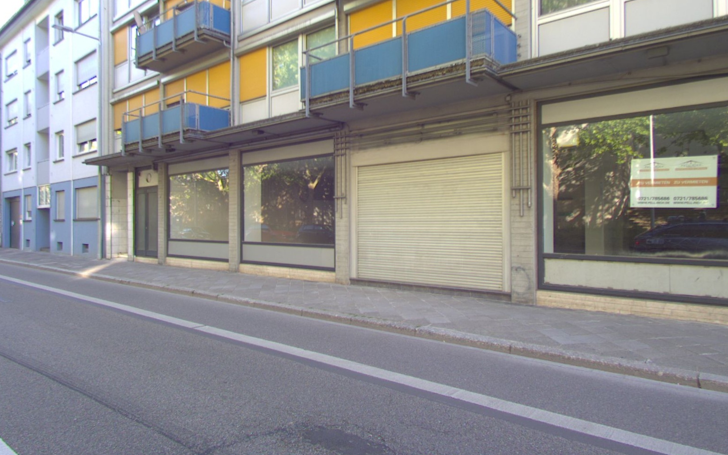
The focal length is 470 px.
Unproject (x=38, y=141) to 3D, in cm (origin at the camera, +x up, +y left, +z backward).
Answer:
(441, 1723, -2334)

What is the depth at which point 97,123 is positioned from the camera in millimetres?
18316

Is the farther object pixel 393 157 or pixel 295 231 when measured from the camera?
pixel 295 231

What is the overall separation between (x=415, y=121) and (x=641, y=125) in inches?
151

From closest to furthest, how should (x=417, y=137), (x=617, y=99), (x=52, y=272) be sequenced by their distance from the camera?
(x=617, y=99)
(x=417, y=137)
(x=52, y=272)

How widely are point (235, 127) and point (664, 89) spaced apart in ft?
28.5

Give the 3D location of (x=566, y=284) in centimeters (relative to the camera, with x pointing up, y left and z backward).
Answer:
(-90, -328, -795)

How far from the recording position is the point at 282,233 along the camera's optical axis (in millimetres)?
19579

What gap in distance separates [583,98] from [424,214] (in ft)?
11.0

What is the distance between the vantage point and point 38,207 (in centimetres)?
2330

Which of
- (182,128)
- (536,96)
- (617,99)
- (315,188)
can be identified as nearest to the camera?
(617,99)

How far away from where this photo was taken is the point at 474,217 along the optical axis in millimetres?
8778

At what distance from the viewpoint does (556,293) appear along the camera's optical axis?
7956 mm

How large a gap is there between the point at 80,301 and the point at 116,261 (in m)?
9.18

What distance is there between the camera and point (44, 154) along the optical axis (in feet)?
77.4

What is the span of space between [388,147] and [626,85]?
4287 millimetres

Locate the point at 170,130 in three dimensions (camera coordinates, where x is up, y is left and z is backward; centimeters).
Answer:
(258, 531, -1239)

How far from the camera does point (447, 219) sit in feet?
29.9

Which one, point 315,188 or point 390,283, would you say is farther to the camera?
point 315,188

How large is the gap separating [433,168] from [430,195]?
0.51m

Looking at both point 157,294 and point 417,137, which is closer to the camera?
point 417,137

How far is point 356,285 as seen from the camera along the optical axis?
10.4 m

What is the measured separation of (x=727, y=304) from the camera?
22.0ft
